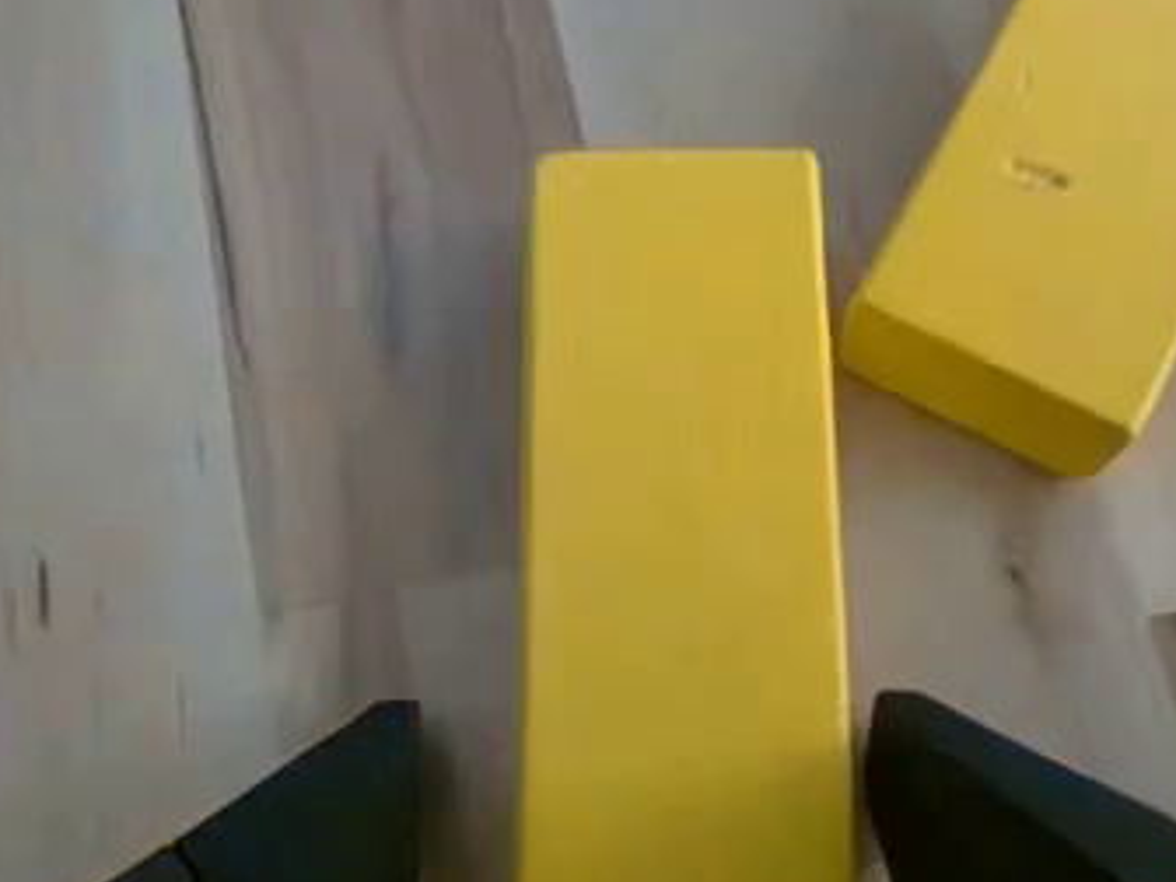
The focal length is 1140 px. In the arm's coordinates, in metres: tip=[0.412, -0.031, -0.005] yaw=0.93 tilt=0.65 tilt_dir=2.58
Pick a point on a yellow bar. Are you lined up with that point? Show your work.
Yellow bar: at (684, 617)
Spot straight below the gripper: (666, 741)
Offset right in the picture ≈ 0.001 m
Offset up in the picture ≈ 0.009 m
Picture right, in the arm's axes = (cos(yaw), sin(yaw)) = (cos(0.93), sin(0.93)) = (0.598, 0.802)
Picture up, in the arm's axes = (-sin(yaw), cos(yaw)) = (-0.802, 0.598)
Move = offset right × picture right + offset up × picture up = 0.001 × (0.598, 0.802) + 0.009 × (-0.802, 0.598) = (-0.007, 0.006) m
New position = tip + move = (0.412, -0.031) + (-0.007, 0.006) = (0.405, -0.025) m
Length of the move = √((-0.007)² + 0.006²) = 0.009 m
Lined up (within 0.02 m)? 0.009 < 0.02, so yes
